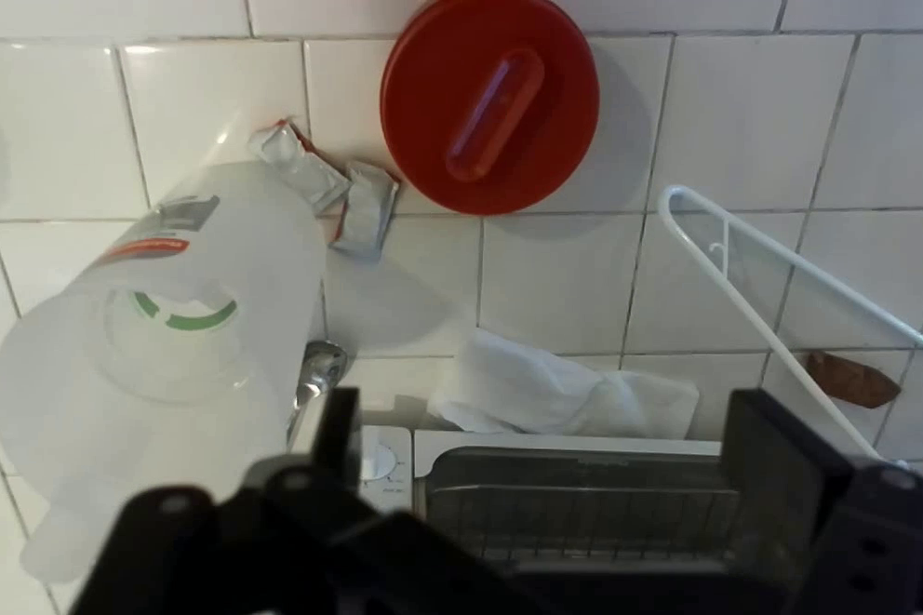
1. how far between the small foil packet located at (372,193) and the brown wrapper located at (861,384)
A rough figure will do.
Approx. 0.40m.
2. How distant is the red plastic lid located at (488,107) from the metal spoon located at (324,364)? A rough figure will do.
Approx. 0.23m.
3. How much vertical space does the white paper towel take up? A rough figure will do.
Approx. 0.02m.
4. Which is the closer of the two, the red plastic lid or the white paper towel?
The red plastic lid.
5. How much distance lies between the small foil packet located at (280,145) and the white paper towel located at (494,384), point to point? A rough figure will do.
Approx. 0.23m.
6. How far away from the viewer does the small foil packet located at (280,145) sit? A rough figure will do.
Approx. 0.43m.
